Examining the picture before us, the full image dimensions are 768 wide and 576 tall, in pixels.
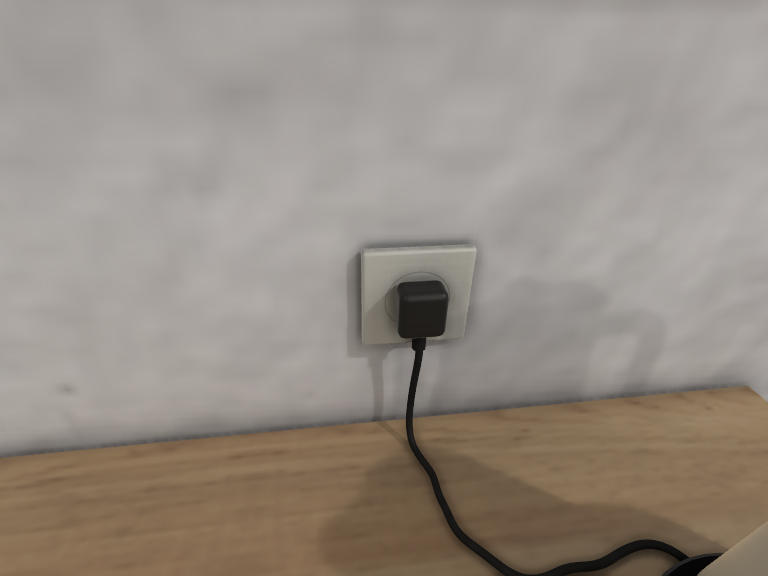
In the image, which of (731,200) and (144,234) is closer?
(144,234)

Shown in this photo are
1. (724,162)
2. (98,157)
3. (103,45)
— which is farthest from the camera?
(724,162)

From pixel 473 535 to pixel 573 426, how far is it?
151 mm

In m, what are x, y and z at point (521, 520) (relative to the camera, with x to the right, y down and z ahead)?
(0.104, 0.176, 0.325)

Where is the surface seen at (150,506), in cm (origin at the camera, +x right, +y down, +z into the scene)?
(-17.9, 16.7, 32.8)

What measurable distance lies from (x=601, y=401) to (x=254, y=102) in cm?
41.0

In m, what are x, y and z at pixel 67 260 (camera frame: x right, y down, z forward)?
(-0.209, -0.018, 0.283)

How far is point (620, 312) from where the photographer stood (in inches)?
14.86

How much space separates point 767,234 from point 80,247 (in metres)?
0.521

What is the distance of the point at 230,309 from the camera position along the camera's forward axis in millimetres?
321

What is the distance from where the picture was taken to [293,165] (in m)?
0.271

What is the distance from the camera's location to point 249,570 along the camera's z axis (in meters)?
0.292

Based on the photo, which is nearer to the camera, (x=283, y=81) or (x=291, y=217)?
(x=283, y=81)

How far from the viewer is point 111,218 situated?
0.273 meters

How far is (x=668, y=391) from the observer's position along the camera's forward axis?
0.446 metres

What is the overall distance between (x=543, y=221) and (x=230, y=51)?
0.233m

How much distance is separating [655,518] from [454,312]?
0.220 metres

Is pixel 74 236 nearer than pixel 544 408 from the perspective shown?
Yes

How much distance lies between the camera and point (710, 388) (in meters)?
0.453

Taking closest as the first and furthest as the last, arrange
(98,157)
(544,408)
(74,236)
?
(98,157) → (74,236) → (544,408)

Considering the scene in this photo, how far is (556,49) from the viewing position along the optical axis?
25.7cm

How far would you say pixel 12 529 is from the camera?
1.022 feet

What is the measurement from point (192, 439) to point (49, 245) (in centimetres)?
19.8
